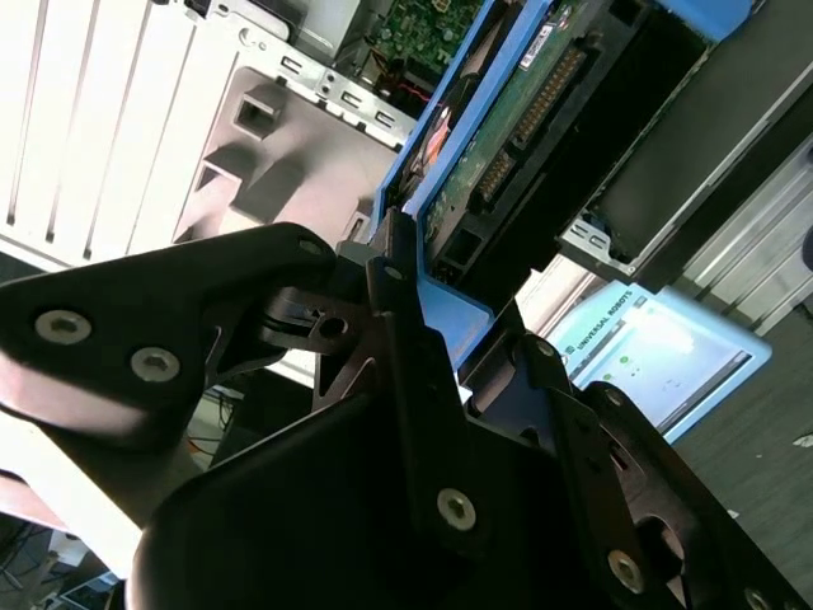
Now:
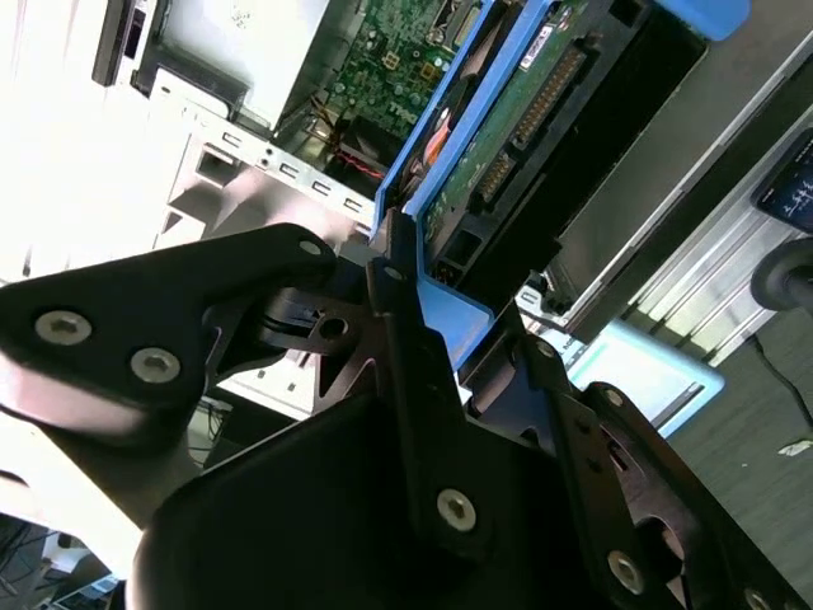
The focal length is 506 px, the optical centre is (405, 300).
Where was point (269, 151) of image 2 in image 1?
[331, 78]
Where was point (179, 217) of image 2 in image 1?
[215, 173]
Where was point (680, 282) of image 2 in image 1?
[729, 246]
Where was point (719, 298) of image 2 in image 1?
[768, 263]
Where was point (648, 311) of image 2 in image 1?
[694, 278]
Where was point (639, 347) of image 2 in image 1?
[685, 314]
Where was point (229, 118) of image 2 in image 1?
[289, 41]
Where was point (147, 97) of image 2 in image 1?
[203, 16]
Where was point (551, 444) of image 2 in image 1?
on the gripper
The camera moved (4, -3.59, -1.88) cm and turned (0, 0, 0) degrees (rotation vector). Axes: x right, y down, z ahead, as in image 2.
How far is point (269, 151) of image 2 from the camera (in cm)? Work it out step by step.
In image 1: (331, 78)
Lens distortion: small
Corrected for the turn = (331, 78) rotated by (0, 0, 0) degrees = (331, 78)
Parallax in y = 78 - 151 = -73 px
Pixels from centre = 78 - 300 = -222 px
Depth = (focal length · move down - pixels from centre · move ahead) / parallax = (506 · (-3.59) - (-222) · (-1.88)) / (-73) = (-1816.54 - 417.36) / (-73) = -2233.9 / (-73) = 30.6 cm
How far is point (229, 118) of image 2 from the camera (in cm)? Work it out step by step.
In image 1: (289, 41)
Lens distortion: small
Corrected for the turn = (289, 41) rotated by (0, 0, 0) degrees = (289, 41)
Parallax in y = 41 - 118 = -77 px
Pixels from centre = 41 - 300 = -259 px
Depth = (focal length · move down - pixels from centre · move ahead) / parallax = (506 · (-3.59) - (-259) · (-1.88)) / (-77) = (-1816.54 - 486.92) / (-77) = -2303.46 / (-77) = 29.9 cm
